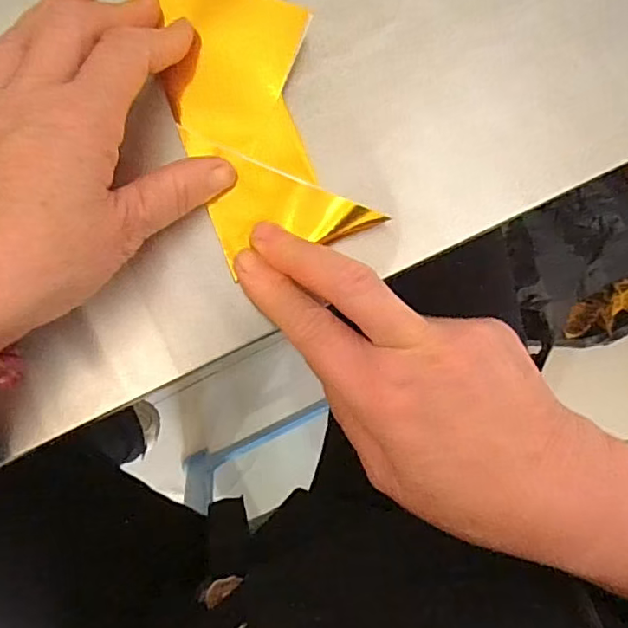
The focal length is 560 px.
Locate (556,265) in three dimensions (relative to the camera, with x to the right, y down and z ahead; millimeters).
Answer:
(381, -77, 897)

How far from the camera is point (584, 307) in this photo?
0.965 meters

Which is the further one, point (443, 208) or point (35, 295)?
point (443, 208)

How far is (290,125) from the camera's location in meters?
0.253

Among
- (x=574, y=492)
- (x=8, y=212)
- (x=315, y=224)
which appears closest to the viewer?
(x=8, y=212)

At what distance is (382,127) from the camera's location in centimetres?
25.6

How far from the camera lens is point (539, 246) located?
2.916 ft

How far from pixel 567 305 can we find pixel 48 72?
885mm

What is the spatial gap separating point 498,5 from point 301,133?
0.110 m

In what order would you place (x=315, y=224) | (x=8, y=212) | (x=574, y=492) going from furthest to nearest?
(x=315, y=224), (x=574, y=492), (x=8, y=212)

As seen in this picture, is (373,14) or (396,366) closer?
(396,366)

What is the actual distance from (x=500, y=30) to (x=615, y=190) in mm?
786

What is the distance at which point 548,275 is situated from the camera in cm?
89.6

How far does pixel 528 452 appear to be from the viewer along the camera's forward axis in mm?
209

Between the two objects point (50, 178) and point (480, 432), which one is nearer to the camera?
point (50, 178)

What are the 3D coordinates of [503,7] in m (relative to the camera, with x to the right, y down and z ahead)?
(0.088, -0.142, 0.261)

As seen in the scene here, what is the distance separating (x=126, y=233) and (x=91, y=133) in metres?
0.038

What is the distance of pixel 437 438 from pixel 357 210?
10.5 cm

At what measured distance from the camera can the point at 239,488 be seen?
0.980 m

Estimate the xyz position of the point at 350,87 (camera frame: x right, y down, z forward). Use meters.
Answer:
(0.017, -0.104, 0.257)

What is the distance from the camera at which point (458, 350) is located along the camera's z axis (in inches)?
8.40

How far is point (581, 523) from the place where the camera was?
0.208 m

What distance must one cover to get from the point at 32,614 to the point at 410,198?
410 millimetres
